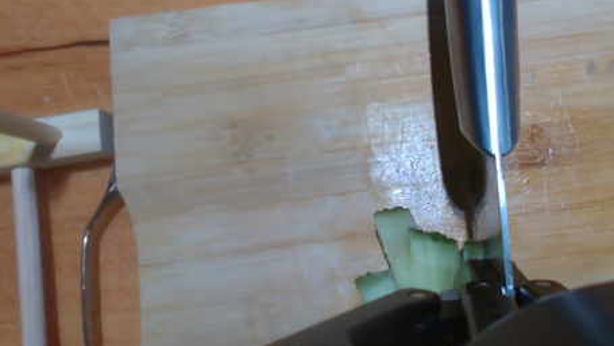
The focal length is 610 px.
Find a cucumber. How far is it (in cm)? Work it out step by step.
Location: (370, 280)
Endpoints: (358, 291), (392, 277)
Size in the image = √((392 - 358)² + (291 - 277)²) = 37 px
Real size ≈ 1.5 cm
Distance from the camera = focal length · real size / size in the image = 610 · 1.5 / 37 = 24.7 cm
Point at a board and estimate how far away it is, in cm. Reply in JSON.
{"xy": [286, 130], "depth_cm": 26.9}
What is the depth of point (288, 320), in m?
0.25
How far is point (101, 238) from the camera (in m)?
0.28
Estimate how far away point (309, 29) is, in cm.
27.7
